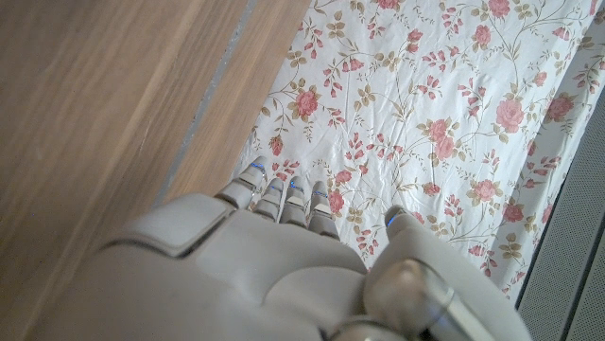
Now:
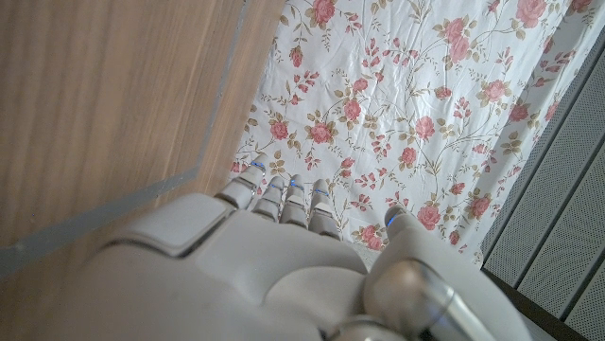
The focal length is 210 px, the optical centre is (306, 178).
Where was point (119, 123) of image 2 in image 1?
out of view
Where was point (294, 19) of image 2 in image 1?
[276, 111]
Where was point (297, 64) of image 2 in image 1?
[276, 153]
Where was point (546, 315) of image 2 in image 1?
out of view
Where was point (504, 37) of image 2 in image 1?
[488, 139]
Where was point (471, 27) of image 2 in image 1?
[454, 129]
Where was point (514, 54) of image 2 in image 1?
[500, 156]
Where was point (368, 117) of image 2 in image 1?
[352, 211]
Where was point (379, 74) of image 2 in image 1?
[363, 167]
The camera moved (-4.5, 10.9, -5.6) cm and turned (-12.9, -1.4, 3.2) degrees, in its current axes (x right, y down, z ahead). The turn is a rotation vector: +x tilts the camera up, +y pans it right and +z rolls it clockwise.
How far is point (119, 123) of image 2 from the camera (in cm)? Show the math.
In image 1: out of view, so can't triangulate
Depth ≈ 14.8 cm
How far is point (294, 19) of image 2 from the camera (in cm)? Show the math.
In image 1: (276, 111)
Lens distortion: small, but non-square pixels can throw off triangulation
Depth ≈ 54.2 cm
